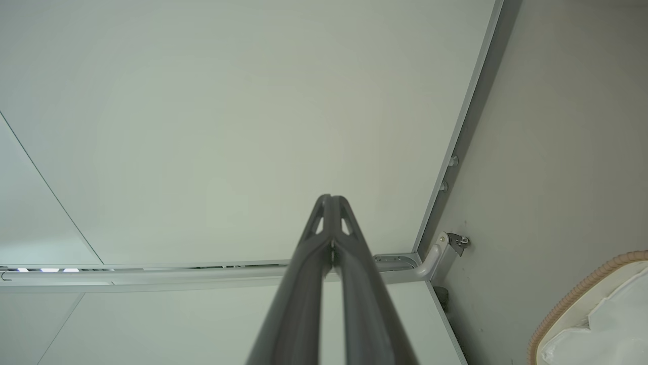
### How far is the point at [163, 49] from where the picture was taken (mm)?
It's 520 mm away.

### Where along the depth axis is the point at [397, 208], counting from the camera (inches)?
It's 32.9 in away.

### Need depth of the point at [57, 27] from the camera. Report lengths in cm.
46.9 cm or so.

